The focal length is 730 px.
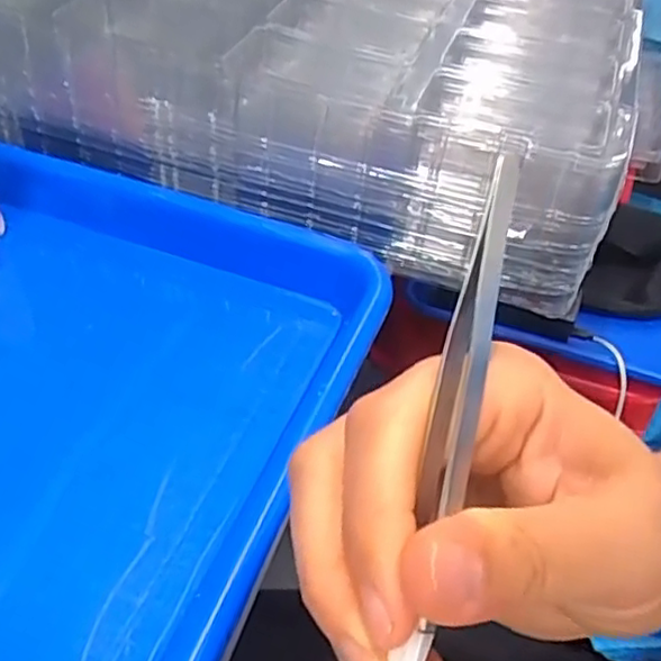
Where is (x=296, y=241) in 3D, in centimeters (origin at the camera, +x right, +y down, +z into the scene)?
(-1.6, -4.2, 34.2)

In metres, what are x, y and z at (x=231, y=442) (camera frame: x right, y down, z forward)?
(-0.039, 0.043, 0.286)

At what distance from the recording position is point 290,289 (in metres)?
0.348

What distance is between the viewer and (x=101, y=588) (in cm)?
24.7

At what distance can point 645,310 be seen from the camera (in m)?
0.750

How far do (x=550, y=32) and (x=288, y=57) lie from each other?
6.70 inches

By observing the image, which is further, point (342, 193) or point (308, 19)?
point (308, 19)

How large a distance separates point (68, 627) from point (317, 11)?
34.9 cm

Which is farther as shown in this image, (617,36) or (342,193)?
(617,36)

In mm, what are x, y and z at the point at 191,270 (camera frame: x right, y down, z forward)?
(-69, -30, 358)

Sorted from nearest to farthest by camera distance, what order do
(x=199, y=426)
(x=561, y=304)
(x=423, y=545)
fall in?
(x=423, y=545) → (x=199, y=426) → (x=561, y=304)

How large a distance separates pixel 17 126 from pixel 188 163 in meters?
0.109

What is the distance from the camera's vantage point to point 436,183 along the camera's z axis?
0.337m

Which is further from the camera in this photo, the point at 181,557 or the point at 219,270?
the point at 219,270

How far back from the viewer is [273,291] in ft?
1.144

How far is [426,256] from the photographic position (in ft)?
1.190

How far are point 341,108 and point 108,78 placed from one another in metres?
0.124

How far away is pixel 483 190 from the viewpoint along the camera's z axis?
332 mm

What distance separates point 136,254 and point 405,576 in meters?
0.264

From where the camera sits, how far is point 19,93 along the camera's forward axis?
38.6cm

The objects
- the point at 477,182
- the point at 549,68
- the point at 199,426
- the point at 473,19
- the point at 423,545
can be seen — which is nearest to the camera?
the point at 423,545

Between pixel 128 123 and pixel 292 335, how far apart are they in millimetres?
149

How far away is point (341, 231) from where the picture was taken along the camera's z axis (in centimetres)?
37.2
